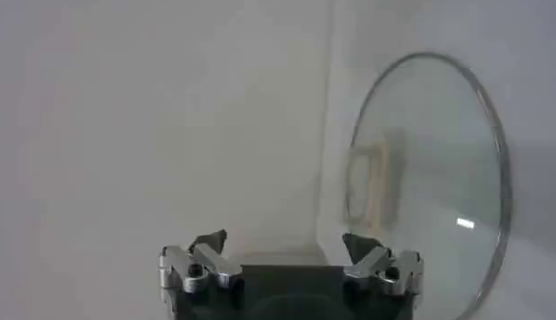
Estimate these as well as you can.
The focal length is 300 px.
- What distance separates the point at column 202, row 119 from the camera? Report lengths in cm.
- ~64.6 centimetres.
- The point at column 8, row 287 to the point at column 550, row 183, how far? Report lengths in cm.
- ~96.1 centimetres.
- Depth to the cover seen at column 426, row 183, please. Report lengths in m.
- ~0.299 metres.
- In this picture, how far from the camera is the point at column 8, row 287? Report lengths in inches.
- ~26.2 inches.
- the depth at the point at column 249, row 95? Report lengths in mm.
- ~646 millimetres.
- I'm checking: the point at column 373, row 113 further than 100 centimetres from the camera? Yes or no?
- No.
